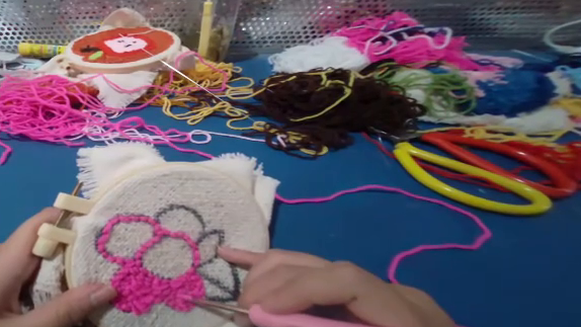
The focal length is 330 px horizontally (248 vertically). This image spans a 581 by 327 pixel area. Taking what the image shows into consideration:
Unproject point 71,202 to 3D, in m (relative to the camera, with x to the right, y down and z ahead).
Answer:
(-0.096, 0.027, 0.133)

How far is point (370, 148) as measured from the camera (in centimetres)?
40.1

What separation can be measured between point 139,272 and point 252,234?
77 mm

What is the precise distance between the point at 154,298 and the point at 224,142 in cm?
22.3

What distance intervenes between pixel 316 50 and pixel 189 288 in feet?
1.552

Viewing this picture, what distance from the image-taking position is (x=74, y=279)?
13.4 cm

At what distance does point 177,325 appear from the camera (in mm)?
173

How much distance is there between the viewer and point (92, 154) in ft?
0.576

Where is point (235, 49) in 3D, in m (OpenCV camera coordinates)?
(-0.078, -0.248, 0.554)

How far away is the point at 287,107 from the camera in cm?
40.0

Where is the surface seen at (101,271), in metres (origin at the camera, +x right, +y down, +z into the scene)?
(-0.084, 0.071, 0.143)

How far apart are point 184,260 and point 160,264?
0.015 metres

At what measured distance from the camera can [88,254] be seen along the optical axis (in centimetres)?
13.8

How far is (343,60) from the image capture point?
508mm

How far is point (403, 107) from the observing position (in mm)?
406

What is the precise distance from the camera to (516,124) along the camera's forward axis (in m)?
0.486

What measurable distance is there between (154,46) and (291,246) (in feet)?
1.125
